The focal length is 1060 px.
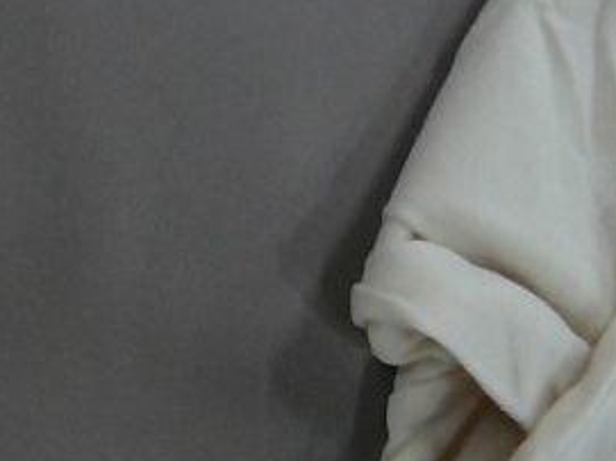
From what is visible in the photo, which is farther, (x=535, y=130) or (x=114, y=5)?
(x=535, y=130)

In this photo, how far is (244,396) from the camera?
0.583 ft

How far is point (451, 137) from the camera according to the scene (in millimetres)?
185

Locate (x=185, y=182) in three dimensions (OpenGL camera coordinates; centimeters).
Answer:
(-2.0, 0.8, -17.3)

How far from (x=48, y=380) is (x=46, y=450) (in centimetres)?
1.1

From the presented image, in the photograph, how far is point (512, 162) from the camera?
0.610 feet

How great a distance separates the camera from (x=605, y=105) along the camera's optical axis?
0.198 m

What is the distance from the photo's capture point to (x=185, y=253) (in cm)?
17.3

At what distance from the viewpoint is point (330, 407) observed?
0.606 ft

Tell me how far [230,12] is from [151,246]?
42 mm

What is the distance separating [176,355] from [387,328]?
0.114 feet

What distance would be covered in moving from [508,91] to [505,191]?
1.9 cm

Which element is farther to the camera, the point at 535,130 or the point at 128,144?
the point at 535,130

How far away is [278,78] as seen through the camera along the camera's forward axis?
180 millimetres

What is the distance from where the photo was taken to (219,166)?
0.576 ft

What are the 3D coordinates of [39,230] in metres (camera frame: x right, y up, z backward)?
(-0.042, 0.000, -0.163)

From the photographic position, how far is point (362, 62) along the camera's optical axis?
7.38 inches

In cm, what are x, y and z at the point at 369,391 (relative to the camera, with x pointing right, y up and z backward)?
(1.1, -2.8, -18.8)

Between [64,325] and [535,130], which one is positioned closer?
[64,325]

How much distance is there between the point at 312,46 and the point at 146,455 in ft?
0.243

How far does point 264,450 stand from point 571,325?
0.057 meters
